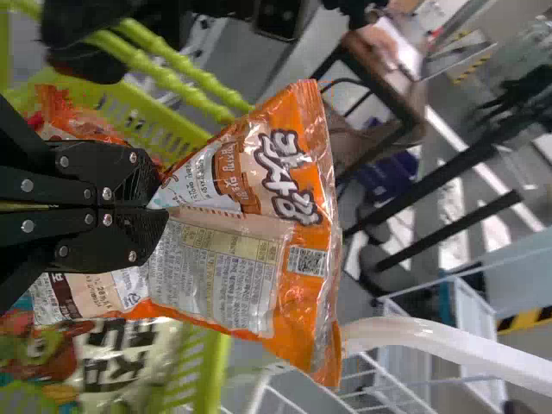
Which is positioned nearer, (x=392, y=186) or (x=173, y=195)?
(x=173, y=195)

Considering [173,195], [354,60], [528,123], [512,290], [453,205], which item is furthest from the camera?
[453,205]

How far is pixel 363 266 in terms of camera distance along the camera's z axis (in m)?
2.03

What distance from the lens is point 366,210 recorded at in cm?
245.4

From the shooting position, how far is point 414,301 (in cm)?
219.4

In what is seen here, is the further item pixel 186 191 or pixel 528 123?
pixel 528 123

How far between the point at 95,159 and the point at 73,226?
0.089ft

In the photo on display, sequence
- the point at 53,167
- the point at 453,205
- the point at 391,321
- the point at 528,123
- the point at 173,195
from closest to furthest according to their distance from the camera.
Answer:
1. the point at 53,167
2. the point at 173,195
3. the point at 391,321
4. the point at 528,123
5. the point at 453,205

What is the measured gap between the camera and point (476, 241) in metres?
3.36

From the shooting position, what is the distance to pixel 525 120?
1353 mm

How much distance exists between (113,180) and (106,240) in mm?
24

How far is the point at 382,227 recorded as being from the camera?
2.39 m

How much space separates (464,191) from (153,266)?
4387mm

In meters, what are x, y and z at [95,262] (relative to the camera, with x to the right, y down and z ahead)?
(-0.071, 0.022, 0.130)

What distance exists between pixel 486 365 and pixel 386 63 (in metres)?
0.98

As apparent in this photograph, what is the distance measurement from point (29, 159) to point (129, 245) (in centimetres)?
5.5

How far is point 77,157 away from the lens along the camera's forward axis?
120 mm

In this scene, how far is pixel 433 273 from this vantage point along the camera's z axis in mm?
2537

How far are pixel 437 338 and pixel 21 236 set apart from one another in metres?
0.22

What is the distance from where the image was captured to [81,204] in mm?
123

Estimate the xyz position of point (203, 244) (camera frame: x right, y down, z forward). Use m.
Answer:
(-0.040, 0.021, 0.179)

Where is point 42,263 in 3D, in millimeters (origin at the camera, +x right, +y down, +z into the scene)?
(-79, 20, 113)
